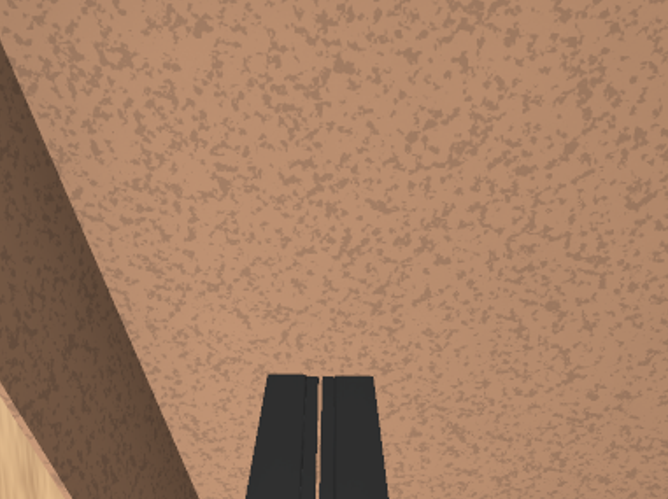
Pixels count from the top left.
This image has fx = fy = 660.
the spot at (395,170) camera depth = 18.3cm
farther from camera (the spot at (23,491) vs the bin located at (363,226)) = the spot at (23,491)
distance camera to the spot at (242,191) = 18.9cm
sensor-to-spot at (9,394) distance = 15.4cm
the spot at (577,81) camera depth = 16.7cm
